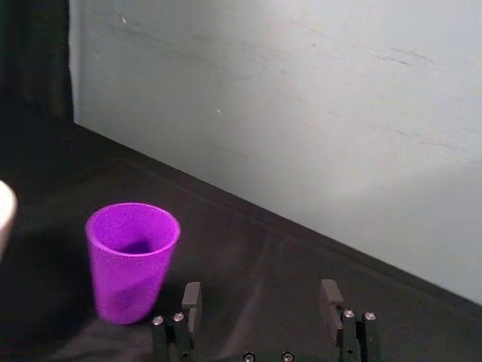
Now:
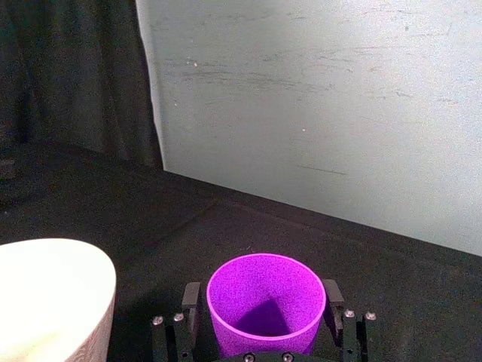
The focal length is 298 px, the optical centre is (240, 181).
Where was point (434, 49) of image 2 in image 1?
[330, 69]
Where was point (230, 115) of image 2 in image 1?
[153, 81]
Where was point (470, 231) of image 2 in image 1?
[330, 219]
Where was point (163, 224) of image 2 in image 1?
[64, 172]
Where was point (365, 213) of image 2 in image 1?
[257, 194]
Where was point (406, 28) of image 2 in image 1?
[313, 45]
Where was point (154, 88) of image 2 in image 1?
[75, 32]
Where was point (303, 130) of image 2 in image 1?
[218, 112]
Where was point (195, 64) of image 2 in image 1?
[124, 20]
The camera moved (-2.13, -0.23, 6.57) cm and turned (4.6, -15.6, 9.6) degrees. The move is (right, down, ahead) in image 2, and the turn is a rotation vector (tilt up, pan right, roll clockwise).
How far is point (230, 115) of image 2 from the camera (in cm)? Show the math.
Match in image 1: (153, 81)
Lens distortion: small
Without the rotation = (153, 81) rotated by (-4.6, 15.6, -9.6) degrees = (225, 119)
Disparity in x = 225 - 230 = -5 px, too small to triangulate
Estimated depth ~ 78.0 cm
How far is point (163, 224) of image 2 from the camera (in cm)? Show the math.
Match in image 1: (64, 172)
Lens distortion: small
Without the rotation = (64, 172) rotated by (-4.6, 15.6, -9.6) degrees = (162, 216)
Disparity in y = 216 - 224 = -8 px, too small to triangulate
Estimated depth ~ 37.8 cm
